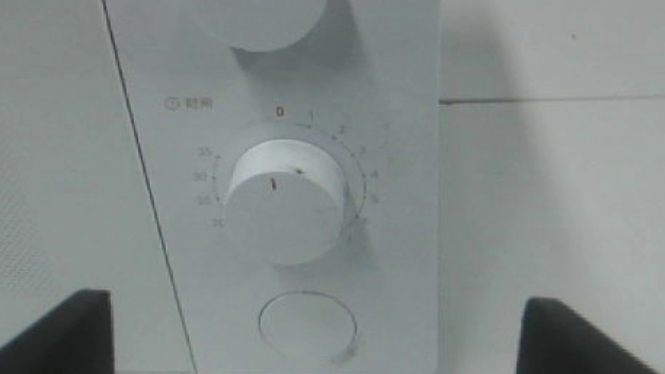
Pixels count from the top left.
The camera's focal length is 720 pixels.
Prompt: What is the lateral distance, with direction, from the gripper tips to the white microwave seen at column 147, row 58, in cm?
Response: 4.8 centimetres left, roughly.

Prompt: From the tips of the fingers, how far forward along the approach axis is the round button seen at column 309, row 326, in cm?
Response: 12.1 centimetres more.

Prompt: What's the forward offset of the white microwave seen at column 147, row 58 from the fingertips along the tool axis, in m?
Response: Approx. 0.106 metres.

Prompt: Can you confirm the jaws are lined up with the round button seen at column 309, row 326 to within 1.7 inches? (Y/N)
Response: N

